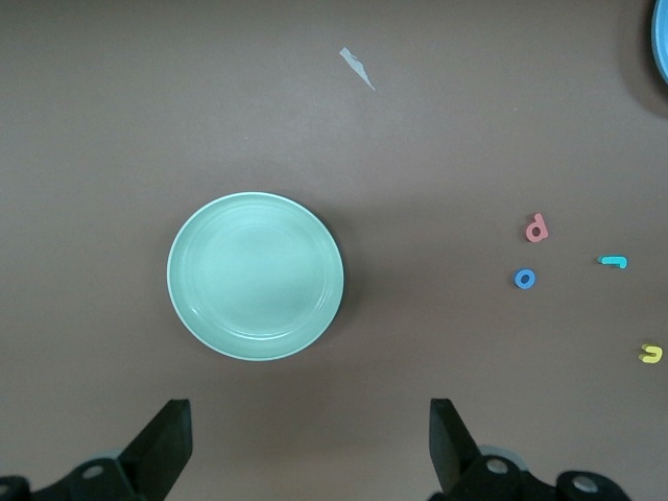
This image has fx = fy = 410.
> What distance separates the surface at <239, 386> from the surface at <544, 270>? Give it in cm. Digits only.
40.7
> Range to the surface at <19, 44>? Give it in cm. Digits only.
41.8
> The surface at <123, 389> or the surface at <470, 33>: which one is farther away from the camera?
surface at <123, 389>
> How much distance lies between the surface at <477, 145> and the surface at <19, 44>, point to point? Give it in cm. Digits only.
50.1
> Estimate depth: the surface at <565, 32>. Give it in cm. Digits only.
43.9
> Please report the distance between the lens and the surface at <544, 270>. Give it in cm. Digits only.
49.7
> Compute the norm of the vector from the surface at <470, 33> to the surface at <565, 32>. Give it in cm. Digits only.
10.6
